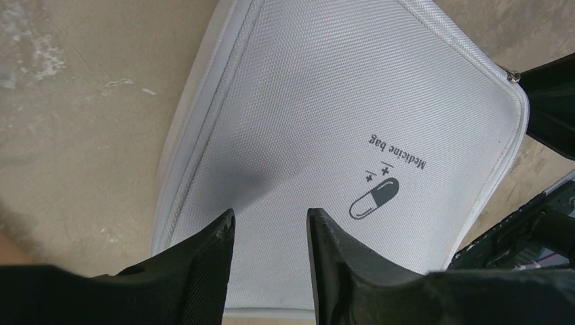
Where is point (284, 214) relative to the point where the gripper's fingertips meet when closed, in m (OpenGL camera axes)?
(0.003, -0.005, -0.026)

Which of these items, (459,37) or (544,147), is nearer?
(459,37)

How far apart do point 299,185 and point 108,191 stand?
0.493 feet

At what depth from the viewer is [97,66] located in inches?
7.52

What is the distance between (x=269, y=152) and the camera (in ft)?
0.521

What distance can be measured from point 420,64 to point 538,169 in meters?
0.428

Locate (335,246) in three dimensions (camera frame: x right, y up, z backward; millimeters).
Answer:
(14, -27, -97)

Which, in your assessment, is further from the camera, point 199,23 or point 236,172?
point 199,23

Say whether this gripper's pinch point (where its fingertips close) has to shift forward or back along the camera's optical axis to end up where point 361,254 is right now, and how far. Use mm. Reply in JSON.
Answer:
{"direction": "back", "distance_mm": 58}

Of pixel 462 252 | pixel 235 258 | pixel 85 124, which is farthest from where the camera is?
pixel 462 252

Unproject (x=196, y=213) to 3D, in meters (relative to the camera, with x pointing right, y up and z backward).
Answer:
(-0.050, -0.025, -0.153)

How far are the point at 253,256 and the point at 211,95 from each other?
9.5cm

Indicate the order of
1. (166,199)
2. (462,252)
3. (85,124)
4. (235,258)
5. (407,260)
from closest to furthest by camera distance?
1. (166,199)
2. (235,258)
3. (85,124)
4. (407,260)
5. (462,252)

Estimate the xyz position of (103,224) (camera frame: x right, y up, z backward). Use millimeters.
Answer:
(-147, -46, -225)

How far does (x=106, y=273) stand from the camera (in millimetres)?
238

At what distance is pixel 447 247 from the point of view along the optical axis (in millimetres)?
256

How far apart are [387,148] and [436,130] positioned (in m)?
0.042

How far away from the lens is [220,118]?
0.467 ft

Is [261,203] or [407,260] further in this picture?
[407,260]

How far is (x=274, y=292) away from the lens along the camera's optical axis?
18.9 cm

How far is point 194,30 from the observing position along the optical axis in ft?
0.678

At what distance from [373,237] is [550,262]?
22.06 inches

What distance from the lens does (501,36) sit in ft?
1.084

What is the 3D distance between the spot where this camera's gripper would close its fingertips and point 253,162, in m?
0.031

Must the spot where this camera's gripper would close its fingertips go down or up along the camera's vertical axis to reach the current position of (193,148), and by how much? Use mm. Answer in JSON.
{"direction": "up", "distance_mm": 33}

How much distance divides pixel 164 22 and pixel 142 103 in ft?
0.192

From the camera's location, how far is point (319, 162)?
17.3 centimetres
